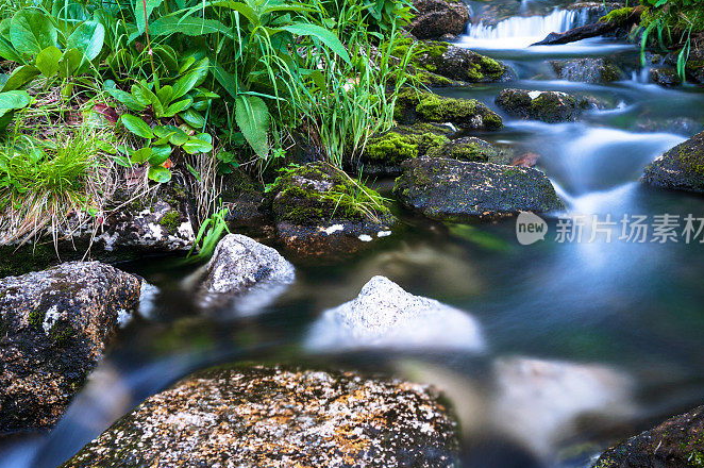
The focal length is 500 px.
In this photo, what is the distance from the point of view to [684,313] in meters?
2.42

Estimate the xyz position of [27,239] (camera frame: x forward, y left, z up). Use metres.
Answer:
(2.57, 1.72, -0.03)

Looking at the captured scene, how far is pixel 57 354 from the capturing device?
1.95m

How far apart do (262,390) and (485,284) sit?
138cm

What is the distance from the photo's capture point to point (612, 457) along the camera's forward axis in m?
1.58

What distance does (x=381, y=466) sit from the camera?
60.9 inches

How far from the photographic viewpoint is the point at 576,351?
218cm

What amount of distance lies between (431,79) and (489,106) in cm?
84

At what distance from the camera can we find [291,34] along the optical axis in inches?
119

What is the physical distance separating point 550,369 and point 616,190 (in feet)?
7.57

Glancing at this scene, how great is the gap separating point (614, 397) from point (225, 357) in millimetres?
1522

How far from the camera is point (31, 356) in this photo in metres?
1.90

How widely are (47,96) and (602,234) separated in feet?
11.4

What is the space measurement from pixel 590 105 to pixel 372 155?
8.93 feet

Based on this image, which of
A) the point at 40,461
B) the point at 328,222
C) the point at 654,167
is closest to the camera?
the point at 40,461

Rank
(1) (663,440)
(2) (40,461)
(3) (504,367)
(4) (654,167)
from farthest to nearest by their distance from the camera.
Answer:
(4) (654,167), (3) (504,367), (2) (40,461), (1) (663,440)

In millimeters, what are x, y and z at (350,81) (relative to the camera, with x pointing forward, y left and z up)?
(3625, 15, 1109)

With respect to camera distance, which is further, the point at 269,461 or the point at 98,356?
the point at 98,356

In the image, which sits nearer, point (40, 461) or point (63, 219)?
point (40, 461)

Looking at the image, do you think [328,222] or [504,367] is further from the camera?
[328,222]

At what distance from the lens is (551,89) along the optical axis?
5.80 m

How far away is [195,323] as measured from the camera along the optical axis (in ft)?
7.64

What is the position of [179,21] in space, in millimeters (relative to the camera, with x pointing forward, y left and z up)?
(2521, 891, 1093)
